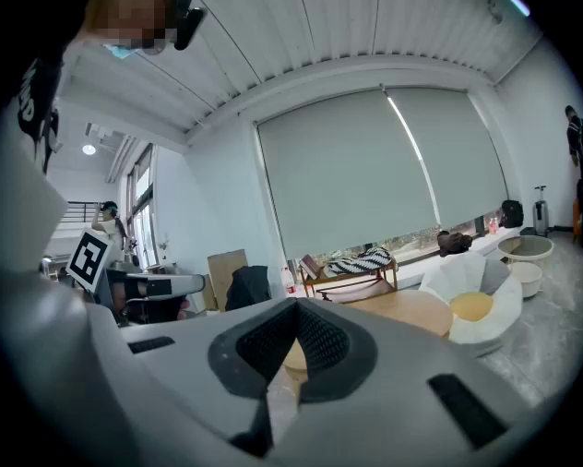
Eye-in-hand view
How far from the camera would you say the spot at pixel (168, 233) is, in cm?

198.3 cm.

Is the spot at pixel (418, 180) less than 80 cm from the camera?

No.

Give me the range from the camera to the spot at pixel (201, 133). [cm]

158.4 cm.

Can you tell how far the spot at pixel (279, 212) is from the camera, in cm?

156.1 cm.

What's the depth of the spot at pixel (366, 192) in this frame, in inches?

49.6 in.

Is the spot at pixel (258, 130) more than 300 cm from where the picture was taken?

No.

